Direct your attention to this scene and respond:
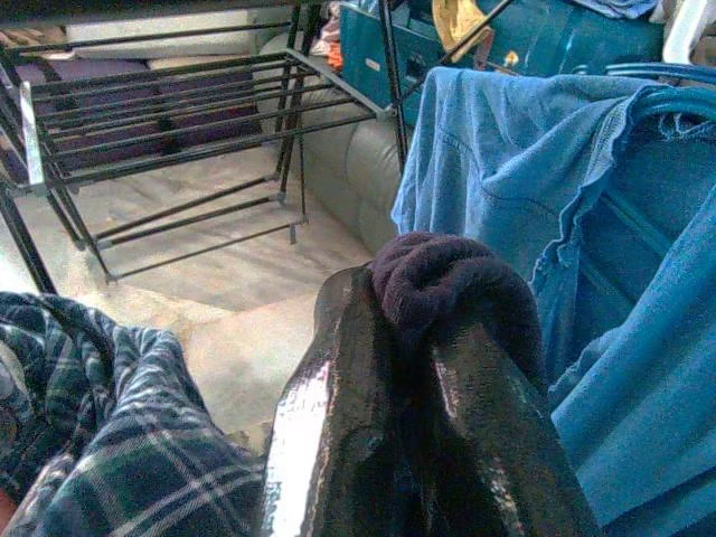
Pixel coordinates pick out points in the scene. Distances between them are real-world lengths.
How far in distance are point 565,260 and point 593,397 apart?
2.98 inches

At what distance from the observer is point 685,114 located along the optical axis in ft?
0.644

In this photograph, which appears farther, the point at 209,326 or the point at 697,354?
the point at 209,326

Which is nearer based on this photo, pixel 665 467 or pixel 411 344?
pixel 411 344

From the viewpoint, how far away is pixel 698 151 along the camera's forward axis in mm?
199

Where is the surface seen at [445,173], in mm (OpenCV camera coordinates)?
(62, -72, 352)

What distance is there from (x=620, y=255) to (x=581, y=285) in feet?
0.097

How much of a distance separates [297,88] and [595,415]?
89.7 centimetres

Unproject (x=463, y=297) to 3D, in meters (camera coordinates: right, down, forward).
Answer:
(0.016, 0.005, 0.073)

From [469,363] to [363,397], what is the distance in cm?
1.6

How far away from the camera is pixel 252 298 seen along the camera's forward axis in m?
1.122

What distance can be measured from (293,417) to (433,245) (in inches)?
1.39

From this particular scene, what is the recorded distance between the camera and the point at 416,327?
6.8cm

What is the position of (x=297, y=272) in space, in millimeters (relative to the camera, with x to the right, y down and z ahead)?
(-179, 12, 1203)

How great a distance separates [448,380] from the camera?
0.205ft

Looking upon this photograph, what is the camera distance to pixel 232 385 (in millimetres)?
946

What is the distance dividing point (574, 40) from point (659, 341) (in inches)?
20.89

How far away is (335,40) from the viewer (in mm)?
1164

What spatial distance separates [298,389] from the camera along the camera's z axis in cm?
6.3

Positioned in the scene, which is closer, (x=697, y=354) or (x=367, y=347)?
(x=367, y=347)

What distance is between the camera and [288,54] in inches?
37.50

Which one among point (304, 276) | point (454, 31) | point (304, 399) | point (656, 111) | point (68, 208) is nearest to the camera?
point (304, 399)

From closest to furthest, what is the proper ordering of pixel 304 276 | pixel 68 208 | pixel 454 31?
pixel 454 31 < pixel 68 208 < pixel 304 276
